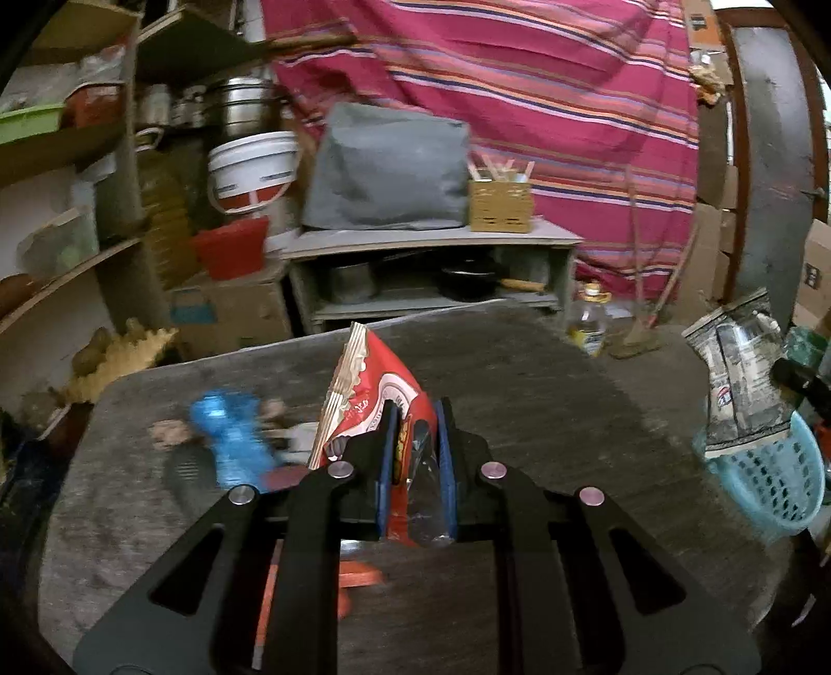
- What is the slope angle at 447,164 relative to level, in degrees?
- 83 deg
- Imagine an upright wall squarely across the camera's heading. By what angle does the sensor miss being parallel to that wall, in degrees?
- 32 deg
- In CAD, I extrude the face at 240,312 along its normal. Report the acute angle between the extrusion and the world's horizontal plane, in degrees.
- 10 deg
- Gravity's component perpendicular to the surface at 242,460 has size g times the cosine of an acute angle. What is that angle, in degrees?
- 14 deg
